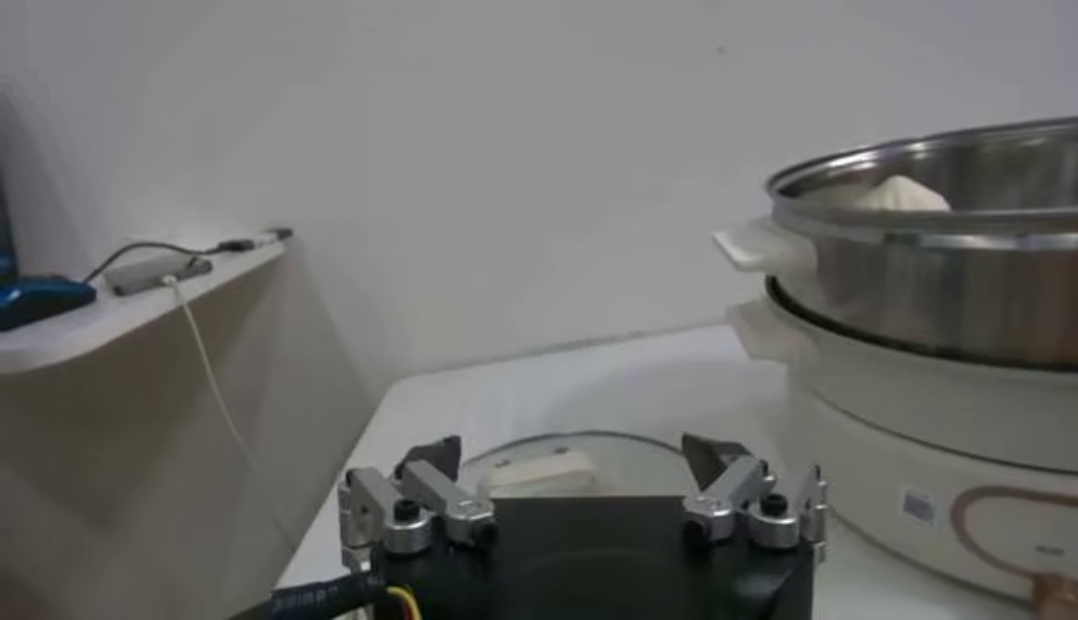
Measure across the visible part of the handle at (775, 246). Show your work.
Actual span ≈ 6.0 cm
Endpoints: (718, 246), (814, 246)
Apparent span = 814 - 718 = 96 px
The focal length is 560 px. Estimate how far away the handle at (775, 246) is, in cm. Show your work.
Distance = focal length · actual span / apparent span = 560 · 6.0 / 96 = 35.0 cm
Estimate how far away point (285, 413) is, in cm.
78.9
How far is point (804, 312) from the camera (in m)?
0.341
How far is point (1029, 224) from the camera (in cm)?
22.8
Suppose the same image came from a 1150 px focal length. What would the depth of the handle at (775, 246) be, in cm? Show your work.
Distance = focal length · actual span / apparent span = 1150 · 6.0 / 96 = 71.9 cm
